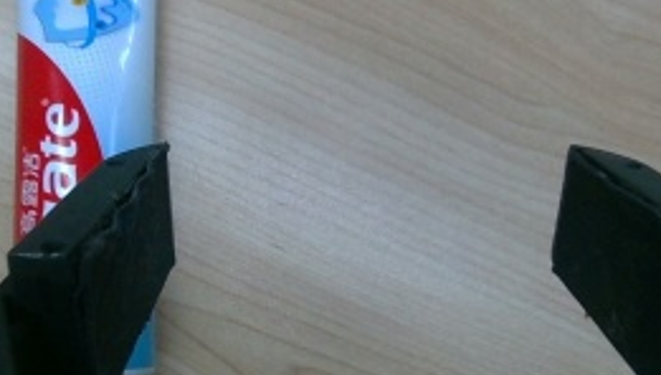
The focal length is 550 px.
Query: Find the distance between the point at (350, 236) and the camera. Answer in mm. A rough figure will do.
Result: 197 mm
Query: Camera-to-point at (490, 6) range in mm? A rough figure will do.
Result: 227 mm
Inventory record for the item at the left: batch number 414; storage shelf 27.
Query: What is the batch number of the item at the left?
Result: Batch number 414
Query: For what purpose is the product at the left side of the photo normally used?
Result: Cleaning teeth
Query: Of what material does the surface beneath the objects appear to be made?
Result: The surface appears to be made of wood or a wood-grain laminate.
Query: distance from camera to the tube seen at (84, 54) in mm? A rough figure will do.
Result: 167 mm
Query: i need the depth for the point at (320, 8)
Answer in mm. A rough figure will do.
Result: 214 mm
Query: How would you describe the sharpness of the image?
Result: The image is somewhat soft and slightly blurry, with limited fine detail.
